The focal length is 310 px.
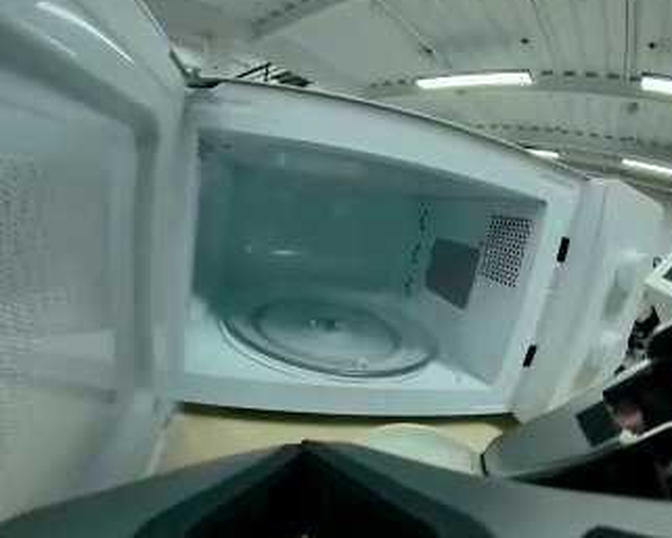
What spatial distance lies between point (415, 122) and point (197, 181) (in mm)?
155

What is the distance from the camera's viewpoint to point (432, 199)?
0.462 m

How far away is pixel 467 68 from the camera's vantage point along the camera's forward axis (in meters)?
3.265

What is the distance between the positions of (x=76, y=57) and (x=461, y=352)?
381 millimetres

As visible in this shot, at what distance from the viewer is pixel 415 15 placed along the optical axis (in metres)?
2.457

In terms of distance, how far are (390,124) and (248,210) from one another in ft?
0.990

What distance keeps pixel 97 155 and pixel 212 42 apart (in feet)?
11.636

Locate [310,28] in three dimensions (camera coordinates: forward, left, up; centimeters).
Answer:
(280.4, 20.1, 247.9)

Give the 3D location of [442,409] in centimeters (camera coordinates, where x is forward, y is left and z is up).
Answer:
(27.7, -10.3, -13.1)

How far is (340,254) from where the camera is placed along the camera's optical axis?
1.643ft

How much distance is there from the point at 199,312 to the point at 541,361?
35.3cm

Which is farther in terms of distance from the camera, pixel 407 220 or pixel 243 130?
pixel 407 220

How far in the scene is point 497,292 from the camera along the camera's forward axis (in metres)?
0.302

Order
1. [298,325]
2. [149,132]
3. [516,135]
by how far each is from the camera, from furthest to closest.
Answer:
[516,135]
[298,325]
[149,132]

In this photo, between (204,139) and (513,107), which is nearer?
(204,139)

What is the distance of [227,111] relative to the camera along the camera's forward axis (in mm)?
182

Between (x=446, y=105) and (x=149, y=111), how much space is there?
5049mm

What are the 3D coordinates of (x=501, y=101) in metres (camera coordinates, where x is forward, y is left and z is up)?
(3.780, -2.240, 2.237)

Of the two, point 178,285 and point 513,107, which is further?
point 513,107

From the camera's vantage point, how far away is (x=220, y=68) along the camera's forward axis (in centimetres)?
275.2

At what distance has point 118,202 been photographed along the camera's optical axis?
0.125 metres

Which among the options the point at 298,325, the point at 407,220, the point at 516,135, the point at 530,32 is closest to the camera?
the point at 298,325

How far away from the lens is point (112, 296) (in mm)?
131
